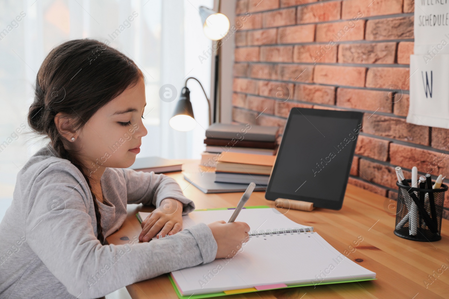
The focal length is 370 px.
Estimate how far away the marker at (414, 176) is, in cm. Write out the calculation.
Opposite edges: (414, 166), (414, 187)
True size across the view ≈ 5.1 cm
Size in pixels = 187 − 166 = 21 px
Depth = focal length × true size ÷ size in pixels = 370 × 5.1 ÷ 21 = 89.9 cm
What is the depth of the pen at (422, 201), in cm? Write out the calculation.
Opposite edges: (421, 175), (421, 224)
True size across the view ≈ 11.2 cm
Size in pixels = 224 − 175 = 49 px
Depth = focal length × true size ÷ size in pixels = 370 × 11.2 ÷ 49 = 84.6 cm
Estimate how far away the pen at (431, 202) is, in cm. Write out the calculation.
Opposite edges: (427, 173), (436, 232)
True size across the view ≈ 13.6 cm
Size in pixels = √((436 − 427)² + (232 − 173)²) = 60 px
Depth = focal length × true size ÷ size in pixels = 370 × 13.6 ÷ 60 = 83.9 cm
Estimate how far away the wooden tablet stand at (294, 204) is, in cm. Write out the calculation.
Opposite edges: (274, 201), (313, 207)
True size across the view ≈ 11.0 cm
Size in pixels = √((313 − 274)² + (207 − 201)²) = 39 px
Depth = focal length × true size ÷ size in pixels = 370 × 11.0 ÷ 39 = 104.4 cm
